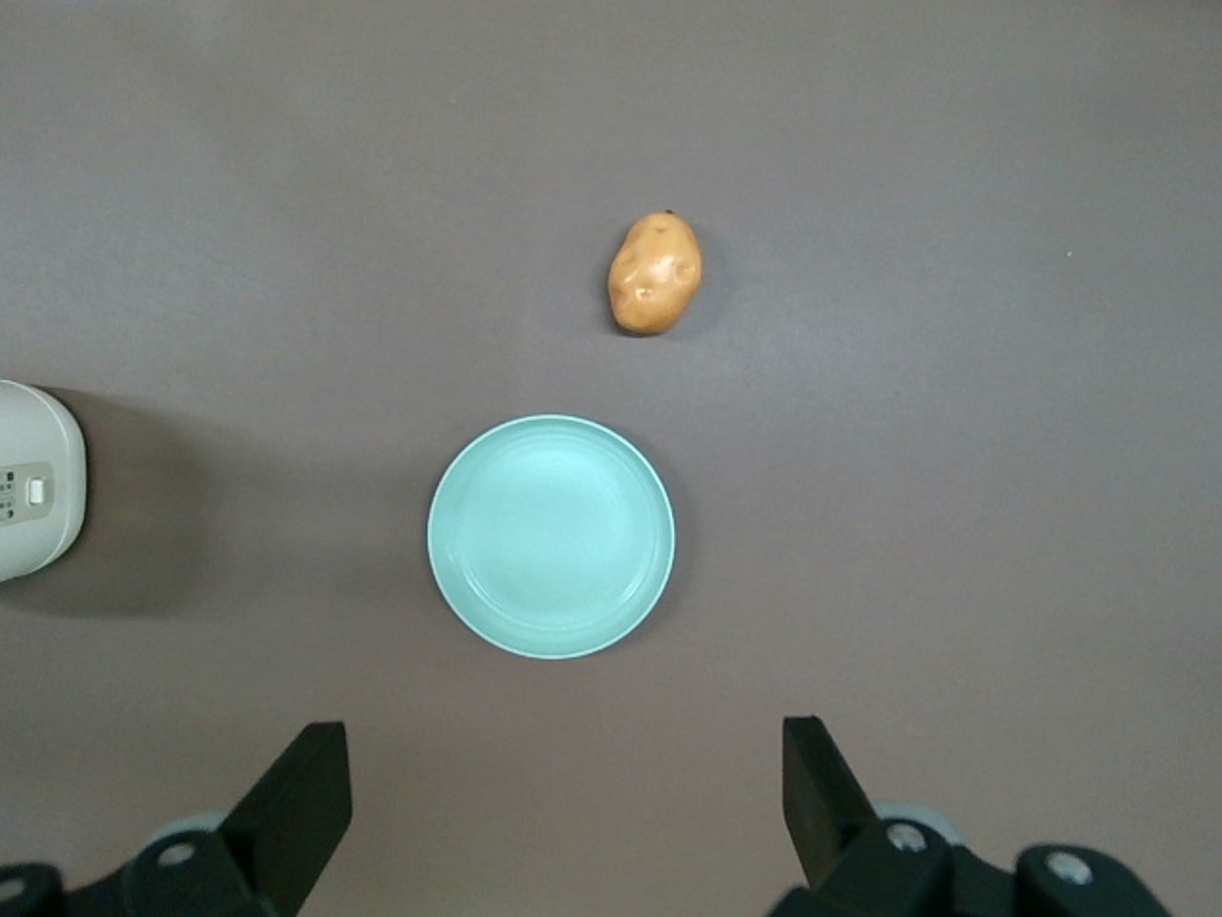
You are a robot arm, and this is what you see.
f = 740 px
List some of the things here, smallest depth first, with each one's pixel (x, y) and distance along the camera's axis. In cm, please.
- brown potato: [655, 272]; 54.4 cm
- turquoise plate: [550, 535]; 60.8 cm

